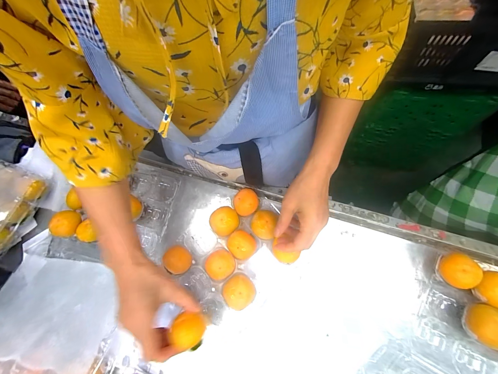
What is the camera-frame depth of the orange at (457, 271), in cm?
35.2
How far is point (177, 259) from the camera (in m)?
0.37
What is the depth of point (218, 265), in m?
0.37
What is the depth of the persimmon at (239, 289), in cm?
36.9
